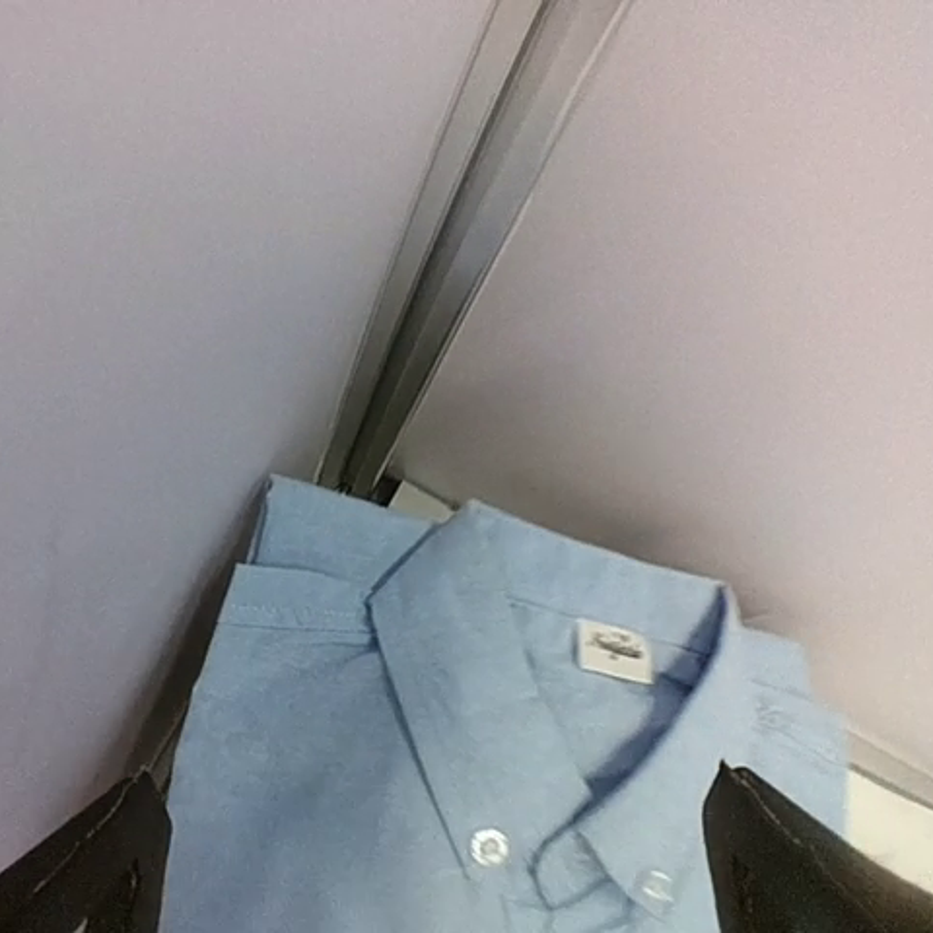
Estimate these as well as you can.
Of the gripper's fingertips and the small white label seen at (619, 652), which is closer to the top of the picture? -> The small white label seen at (619, 652).
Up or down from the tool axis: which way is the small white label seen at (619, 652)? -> down
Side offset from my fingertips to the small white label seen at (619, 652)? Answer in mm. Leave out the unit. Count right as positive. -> +68
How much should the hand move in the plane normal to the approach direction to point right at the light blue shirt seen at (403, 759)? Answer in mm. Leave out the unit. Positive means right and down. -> (-10, +74)
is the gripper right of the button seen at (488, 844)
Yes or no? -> No.
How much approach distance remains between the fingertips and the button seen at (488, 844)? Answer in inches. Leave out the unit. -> 2.3
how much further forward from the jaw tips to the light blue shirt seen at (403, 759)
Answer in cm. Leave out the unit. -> 7.8
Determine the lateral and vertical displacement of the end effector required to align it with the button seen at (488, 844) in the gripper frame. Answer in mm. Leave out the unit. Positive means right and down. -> (+17, +96)
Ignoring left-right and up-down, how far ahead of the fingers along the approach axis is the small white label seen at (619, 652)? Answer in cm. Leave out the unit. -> 12.0
